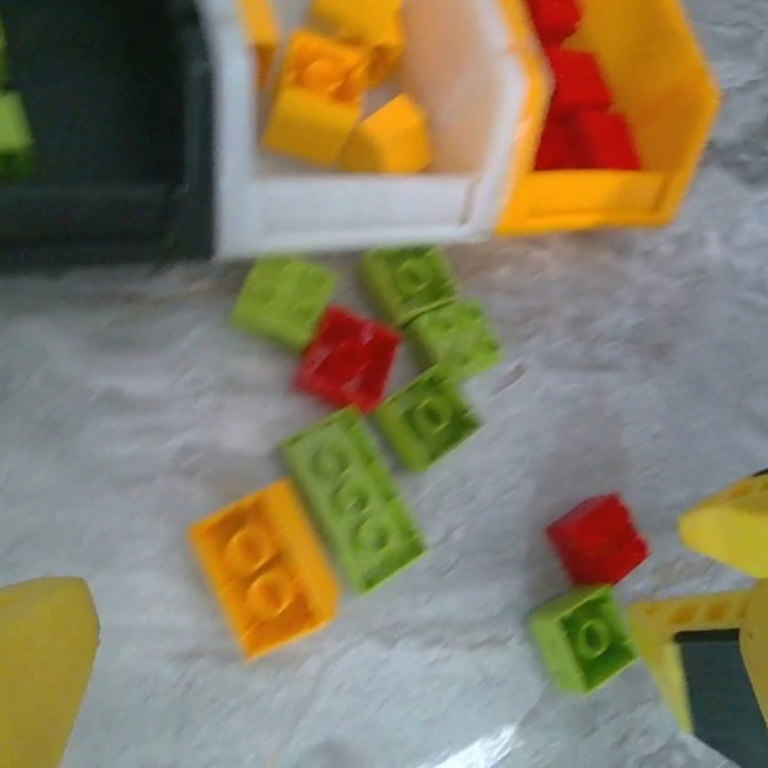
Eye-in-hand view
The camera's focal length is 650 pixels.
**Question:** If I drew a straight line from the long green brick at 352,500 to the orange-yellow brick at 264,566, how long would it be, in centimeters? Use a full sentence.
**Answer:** The actual distance between the long green brick at 352,500 and the orange-yellow brick at 264,566 is close to 4.5 centimeters.

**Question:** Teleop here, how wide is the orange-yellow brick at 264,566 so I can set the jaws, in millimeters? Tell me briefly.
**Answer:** Edge to edge, the orange-yellow brick at 264,566 spans 37 millimeters.

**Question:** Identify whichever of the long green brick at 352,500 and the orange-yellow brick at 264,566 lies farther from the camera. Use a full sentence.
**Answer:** Checking the long green brick at 352,500 against the orange-yellow brick at 264,566, the farther from the camera turns out to be the long green brick.

